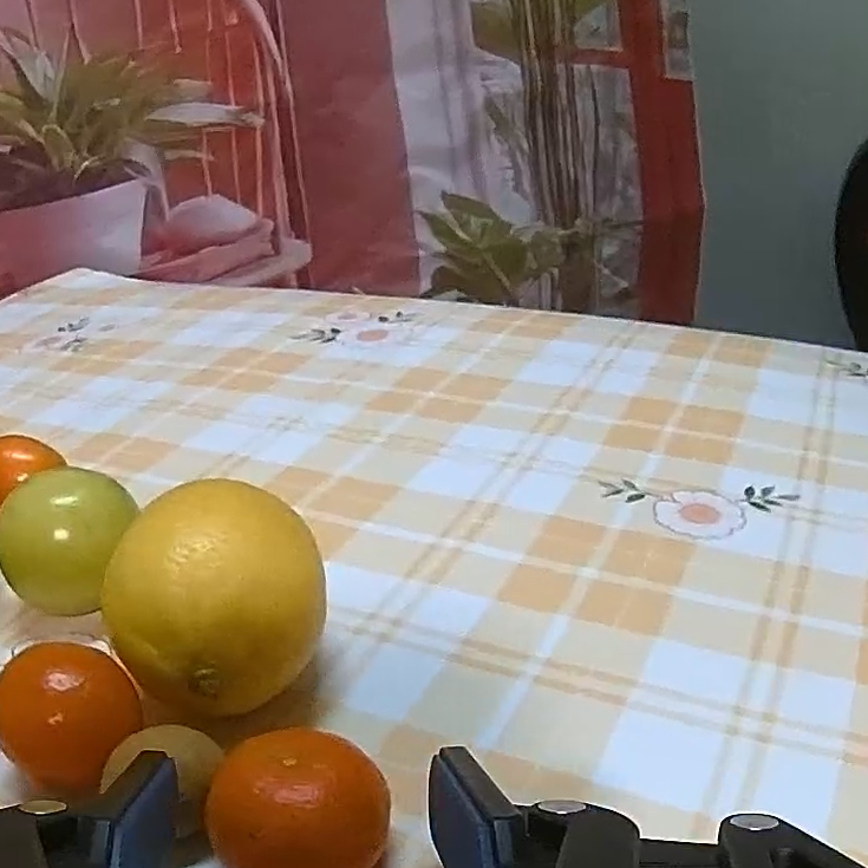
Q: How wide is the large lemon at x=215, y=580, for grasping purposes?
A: 6 cm
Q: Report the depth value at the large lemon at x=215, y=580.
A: 20 cm
